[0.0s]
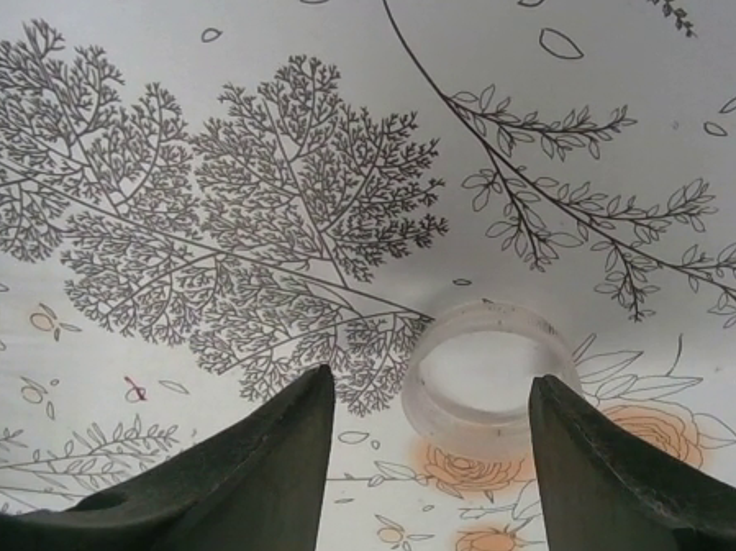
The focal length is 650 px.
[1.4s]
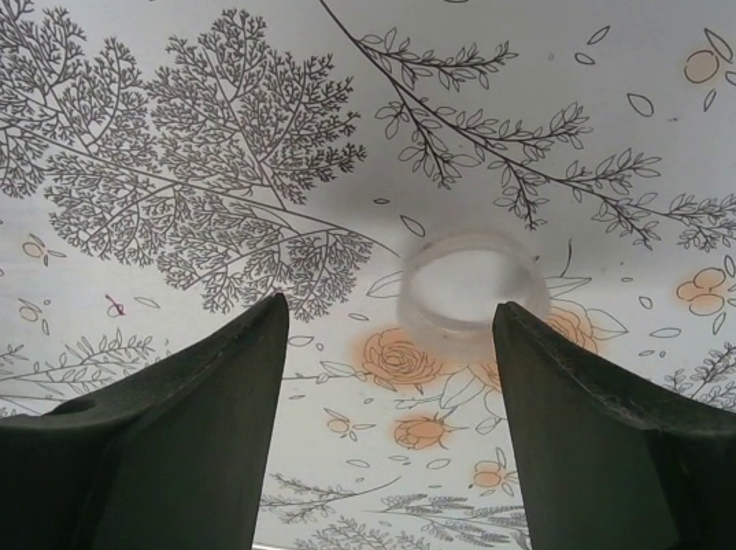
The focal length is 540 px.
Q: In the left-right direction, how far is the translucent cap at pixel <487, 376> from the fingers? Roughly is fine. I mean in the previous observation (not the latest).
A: 14 millimeters right
